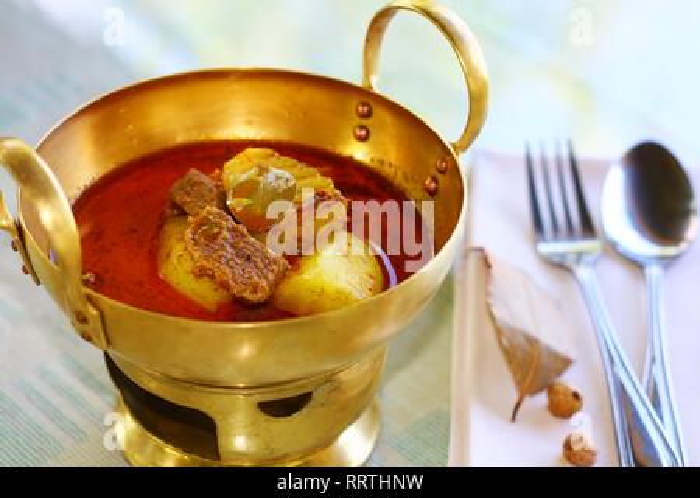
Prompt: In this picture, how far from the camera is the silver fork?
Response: Looks like 59cm.

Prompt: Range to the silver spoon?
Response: About 59cm.

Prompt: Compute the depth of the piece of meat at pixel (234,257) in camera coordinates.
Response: The piece of meat at pixel (234,257) sits about 46cm away.

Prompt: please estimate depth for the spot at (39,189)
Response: Maybe 42cm.

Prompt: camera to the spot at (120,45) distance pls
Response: It's about 72cm away.

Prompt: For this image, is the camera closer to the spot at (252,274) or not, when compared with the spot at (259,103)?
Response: yes

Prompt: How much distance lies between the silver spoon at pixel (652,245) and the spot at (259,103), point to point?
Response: I'd say 17cm.

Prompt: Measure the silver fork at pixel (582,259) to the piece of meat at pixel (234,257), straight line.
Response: It's about 18cm.

